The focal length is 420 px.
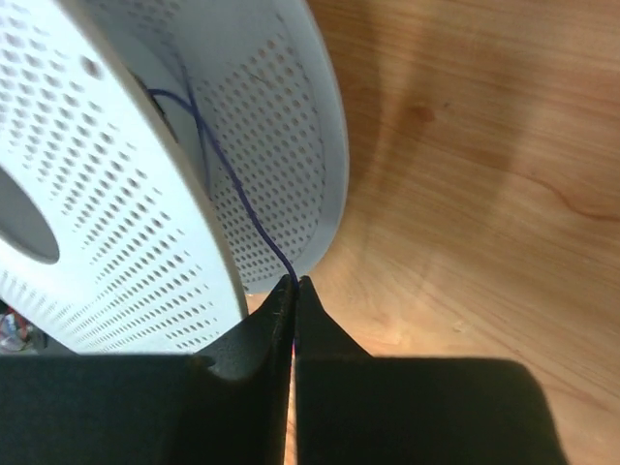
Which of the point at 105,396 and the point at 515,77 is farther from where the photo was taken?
the point at 515,77

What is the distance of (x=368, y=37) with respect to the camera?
0.504 feet

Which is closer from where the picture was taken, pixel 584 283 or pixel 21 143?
pixel 21 143

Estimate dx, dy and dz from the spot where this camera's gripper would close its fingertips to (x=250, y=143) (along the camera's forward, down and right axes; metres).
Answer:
(0.012, -0.053, -0.018)

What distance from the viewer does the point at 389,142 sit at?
16.1 centimetres

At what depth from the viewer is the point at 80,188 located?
4.38 inches

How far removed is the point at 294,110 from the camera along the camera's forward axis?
0.145m

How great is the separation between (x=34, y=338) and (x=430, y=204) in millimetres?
502

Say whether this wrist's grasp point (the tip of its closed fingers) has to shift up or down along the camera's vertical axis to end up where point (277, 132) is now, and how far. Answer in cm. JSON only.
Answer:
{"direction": "up", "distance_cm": 5.6}

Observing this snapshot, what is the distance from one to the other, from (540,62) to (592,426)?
0.414 ft

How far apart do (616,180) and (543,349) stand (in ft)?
0.209

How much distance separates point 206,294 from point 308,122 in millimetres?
69

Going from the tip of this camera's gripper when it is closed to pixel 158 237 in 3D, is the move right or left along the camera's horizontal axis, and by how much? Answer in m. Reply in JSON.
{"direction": "left", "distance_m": 0.034}

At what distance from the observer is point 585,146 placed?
0.123 metres

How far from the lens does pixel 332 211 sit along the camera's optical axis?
6.73 inches

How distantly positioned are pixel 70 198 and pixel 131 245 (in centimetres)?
2.2

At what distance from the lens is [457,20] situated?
134 millimetres

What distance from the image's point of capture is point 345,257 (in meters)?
0.190

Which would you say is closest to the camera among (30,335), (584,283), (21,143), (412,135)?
(21,143)

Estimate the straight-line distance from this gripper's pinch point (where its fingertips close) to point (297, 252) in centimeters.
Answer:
4.0

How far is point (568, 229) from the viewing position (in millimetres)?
133

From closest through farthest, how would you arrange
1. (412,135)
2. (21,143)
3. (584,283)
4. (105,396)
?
(105,396), (21,143), (584,283), (412,135)

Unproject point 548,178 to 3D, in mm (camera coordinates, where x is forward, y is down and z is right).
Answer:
(132, -17, 76)

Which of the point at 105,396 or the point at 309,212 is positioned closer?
the point at 105,396

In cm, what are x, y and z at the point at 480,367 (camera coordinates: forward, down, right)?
(3.3, 1.1, 1.4)

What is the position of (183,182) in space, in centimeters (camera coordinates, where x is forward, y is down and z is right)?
(8.8, -1.1, -2.7)

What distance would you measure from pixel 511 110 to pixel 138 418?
0.138 m
